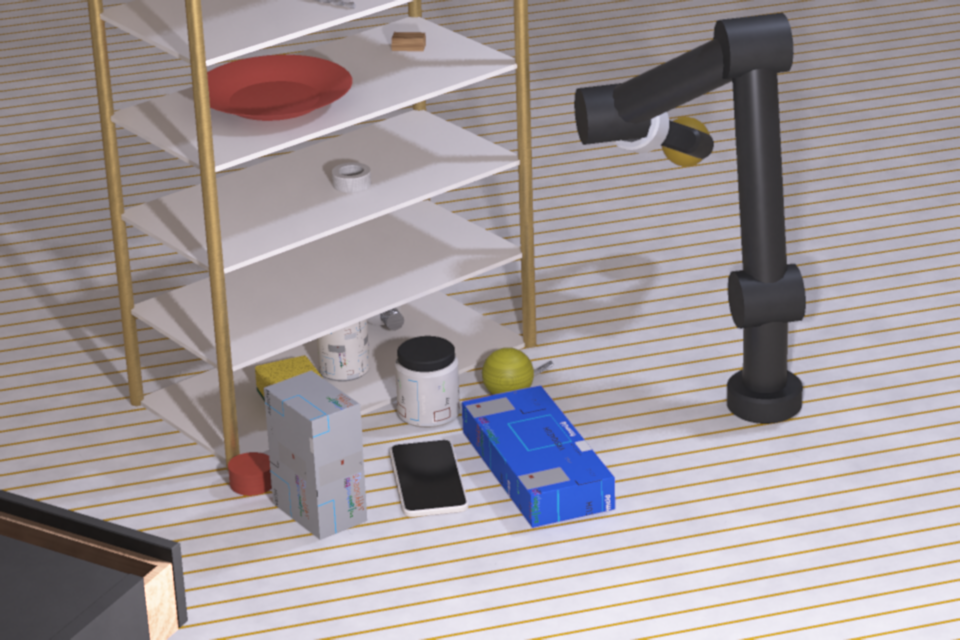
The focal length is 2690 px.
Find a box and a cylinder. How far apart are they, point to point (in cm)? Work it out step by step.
Box: pixel (316, 454), depth ≈ 308.7 cm
Cylinder: pixel (250, 474), depth ≈ 322.1 cm
Difference in the image plane ≈ 9.3 cm
Depth difference = 322.1 - 308.7 = 13.4 cm
Total distance = √(difference in the image plane² + depth difference²) = √(9.3² + 13.4²) = 16.3 cm
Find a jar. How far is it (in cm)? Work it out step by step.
Location: (427, 381)
Opposite edges: (425, 336), (429, 427)
Span in the image = √((429 - 425)² + (427 - 336)²) = 91 px
Physical span ≈ 11.4 cm
Depth = focal length · physical span / span in the image = 2690 · 11.4 / 91 = 337.0 cm
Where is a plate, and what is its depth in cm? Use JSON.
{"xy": [276, 86], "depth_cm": 330.4}
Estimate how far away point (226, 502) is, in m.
3.221
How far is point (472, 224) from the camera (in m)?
3.558
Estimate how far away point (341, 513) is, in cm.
314.4
